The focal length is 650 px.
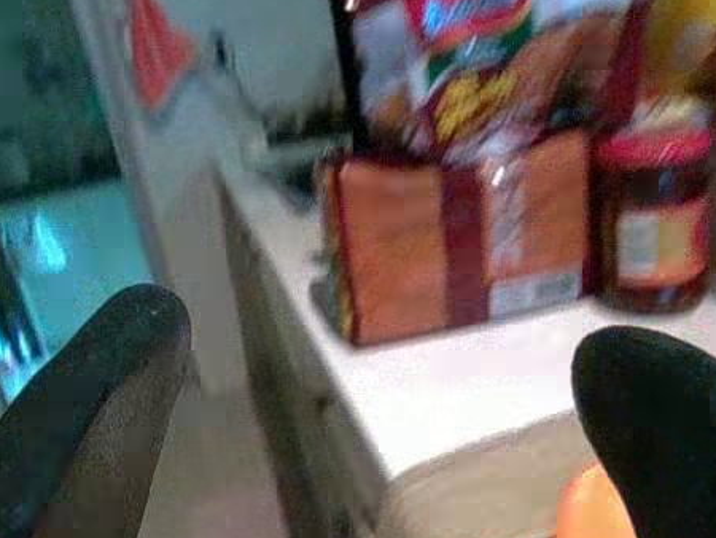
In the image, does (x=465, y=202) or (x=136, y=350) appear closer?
(x=136, y=350)

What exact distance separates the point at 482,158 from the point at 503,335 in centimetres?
11.5

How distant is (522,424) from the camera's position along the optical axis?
1.058ft

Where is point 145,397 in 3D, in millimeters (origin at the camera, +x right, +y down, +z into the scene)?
(-27, 16, 80)

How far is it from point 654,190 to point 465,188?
0.11 meters

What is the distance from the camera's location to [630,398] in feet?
0.29

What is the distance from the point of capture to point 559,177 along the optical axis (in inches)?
16.31

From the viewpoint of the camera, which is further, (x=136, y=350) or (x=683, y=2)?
(x=683, y=2)

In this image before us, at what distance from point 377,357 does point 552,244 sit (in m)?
0.14

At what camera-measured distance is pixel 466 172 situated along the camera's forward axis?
401 millimetres

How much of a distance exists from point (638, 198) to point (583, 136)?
0.183 ft

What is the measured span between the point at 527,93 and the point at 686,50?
12.7 centimetres

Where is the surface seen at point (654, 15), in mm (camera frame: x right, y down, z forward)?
(197, -169, 444)

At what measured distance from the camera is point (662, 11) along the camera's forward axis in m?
0.44

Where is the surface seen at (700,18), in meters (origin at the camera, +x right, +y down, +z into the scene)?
(0.220, -0.161, 0.430)

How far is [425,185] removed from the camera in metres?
0.40

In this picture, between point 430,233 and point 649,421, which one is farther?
point 430,233

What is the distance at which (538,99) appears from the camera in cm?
40.7

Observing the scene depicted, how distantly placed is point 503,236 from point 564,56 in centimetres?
11.3

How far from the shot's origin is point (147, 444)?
0.267 ft

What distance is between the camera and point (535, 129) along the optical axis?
0.41m
